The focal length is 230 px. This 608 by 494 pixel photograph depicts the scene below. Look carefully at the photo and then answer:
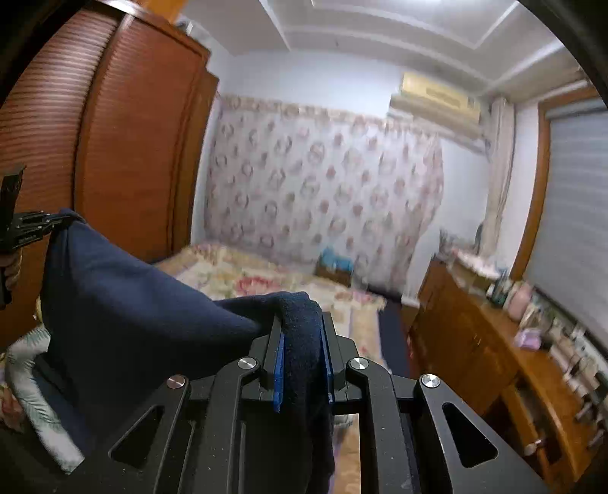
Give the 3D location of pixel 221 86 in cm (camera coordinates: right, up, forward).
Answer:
(-86.2, 186.1, 196.8)

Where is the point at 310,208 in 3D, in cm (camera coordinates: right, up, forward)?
(7.9, 47.1, 216.6)

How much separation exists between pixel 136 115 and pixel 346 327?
1.38m

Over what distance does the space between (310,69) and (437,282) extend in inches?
91.59

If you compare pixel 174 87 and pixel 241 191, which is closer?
pixel 174 87

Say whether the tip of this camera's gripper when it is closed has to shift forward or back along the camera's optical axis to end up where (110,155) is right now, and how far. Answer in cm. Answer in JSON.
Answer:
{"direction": "forward", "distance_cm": 56.1}

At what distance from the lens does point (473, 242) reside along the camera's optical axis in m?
1.91

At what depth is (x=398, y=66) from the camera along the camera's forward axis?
5.355ft

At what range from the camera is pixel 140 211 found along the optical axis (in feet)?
3.32

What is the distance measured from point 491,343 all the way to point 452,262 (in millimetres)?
887

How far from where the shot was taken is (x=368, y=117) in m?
1.85

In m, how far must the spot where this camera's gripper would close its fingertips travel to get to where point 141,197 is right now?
1.25

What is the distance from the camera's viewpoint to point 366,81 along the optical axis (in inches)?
68.77

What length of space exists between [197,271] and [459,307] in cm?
169.0

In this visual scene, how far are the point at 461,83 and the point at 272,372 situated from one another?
268.7cm

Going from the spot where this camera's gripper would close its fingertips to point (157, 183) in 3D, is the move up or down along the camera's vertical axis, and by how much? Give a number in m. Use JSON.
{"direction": "up", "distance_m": 0.452}

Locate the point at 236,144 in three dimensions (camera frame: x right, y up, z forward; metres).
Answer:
(-0.636, 1.123, 2.090)

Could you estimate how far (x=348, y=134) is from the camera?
1.93 meters

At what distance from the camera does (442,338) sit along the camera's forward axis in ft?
4.89

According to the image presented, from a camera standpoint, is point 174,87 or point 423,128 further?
point 423,128

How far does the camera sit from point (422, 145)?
181.0 cm

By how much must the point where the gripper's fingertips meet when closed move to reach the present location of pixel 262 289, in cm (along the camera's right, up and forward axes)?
(-20.6, -11.5, 109.1)

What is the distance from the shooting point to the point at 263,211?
2.24 m

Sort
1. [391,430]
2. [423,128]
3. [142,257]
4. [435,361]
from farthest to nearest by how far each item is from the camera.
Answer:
[423,128] → [435,361] → [142,257] → [391,430]

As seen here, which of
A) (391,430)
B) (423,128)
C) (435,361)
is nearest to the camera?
(391,430)

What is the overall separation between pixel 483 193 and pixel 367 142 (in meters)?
1.26
